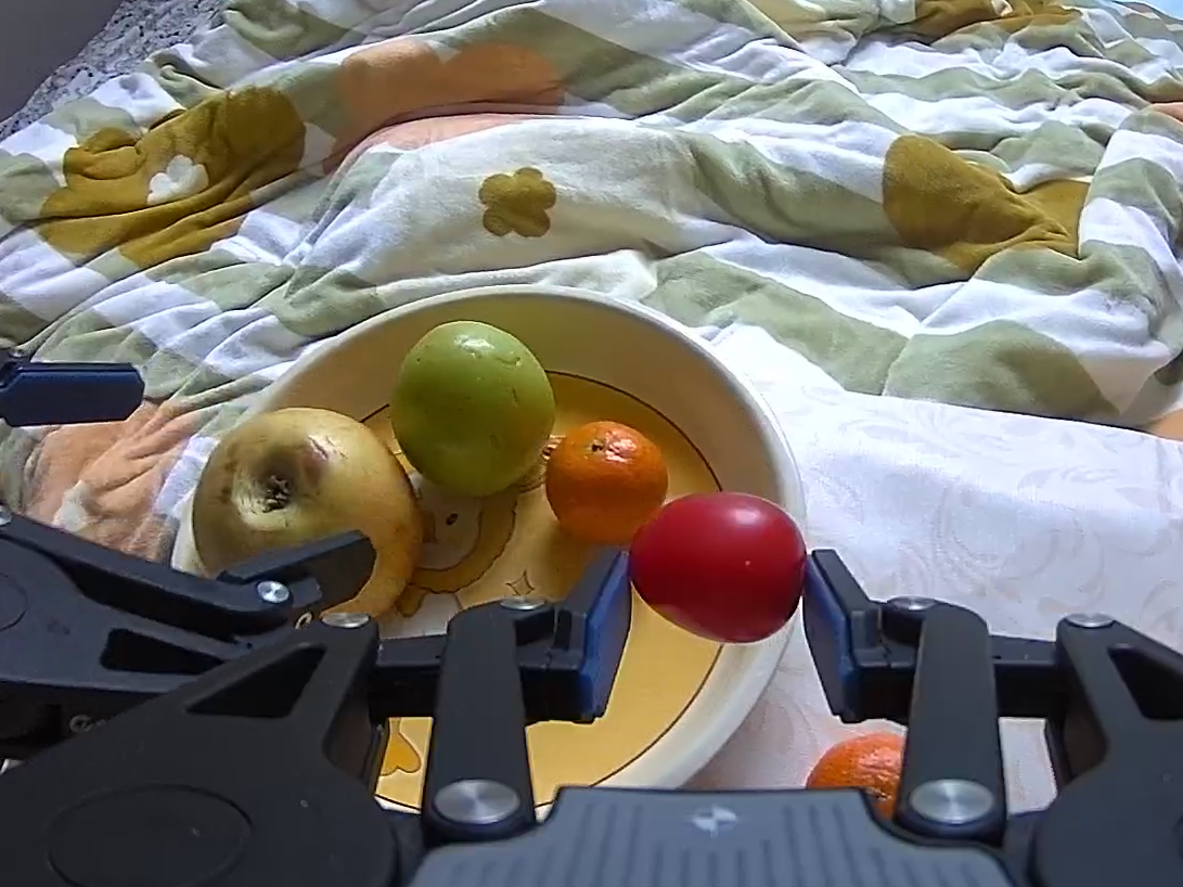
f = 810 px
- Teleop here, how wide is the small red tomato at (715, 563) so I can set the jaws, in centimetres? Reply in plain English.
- A grasp on the small red tomato at (715, 563) requires a jaw opening of about 3.0cm.
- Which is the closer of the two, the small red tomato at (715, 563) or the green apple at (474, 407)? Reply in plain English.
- Depth-wise, of the small red tomato at (715, 563) and the green apple at (474, 407), the nearer is the small red tomato.
